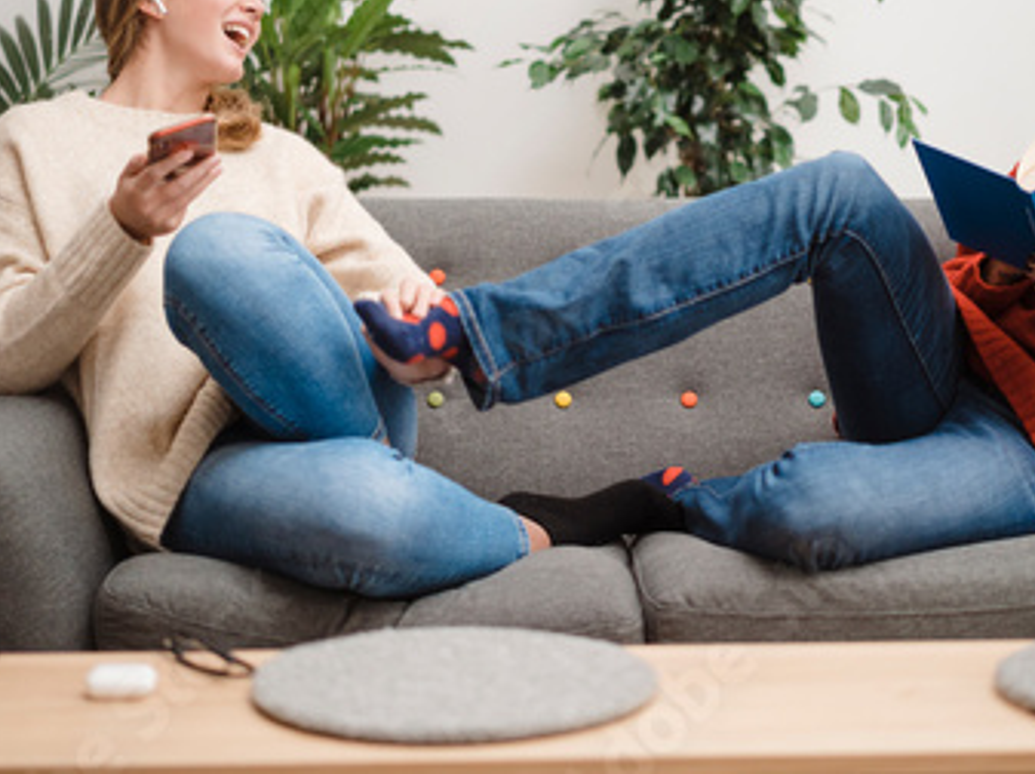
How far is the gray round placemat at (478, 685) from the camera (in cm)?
107.0
